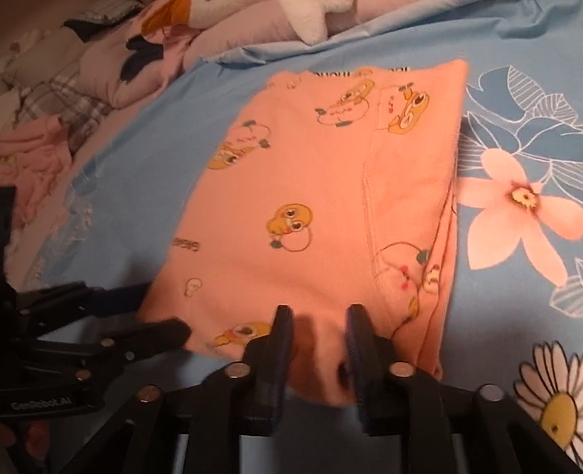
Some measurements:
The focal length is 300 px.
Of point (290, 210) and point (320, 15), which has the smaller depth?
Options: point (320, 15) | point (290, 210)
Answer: point (290, 210)
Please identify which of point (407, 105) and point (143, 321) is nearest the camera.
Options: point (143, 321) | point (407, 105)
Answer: point (407, 105)
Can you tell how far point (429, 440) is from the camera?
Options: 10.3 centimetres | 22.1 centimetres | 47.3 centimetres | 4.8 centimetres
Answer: 4.8 centimetres
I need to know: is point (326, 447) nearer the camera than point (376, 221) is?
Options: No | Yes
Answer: Yes
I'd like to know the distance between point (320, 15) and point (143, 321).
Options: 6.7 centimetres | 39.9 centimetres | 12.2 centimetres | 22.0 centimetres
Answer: 39.9 centimetres
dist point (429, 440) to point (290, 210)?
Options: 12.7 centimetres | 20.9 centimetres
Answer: 12.7 centimetres
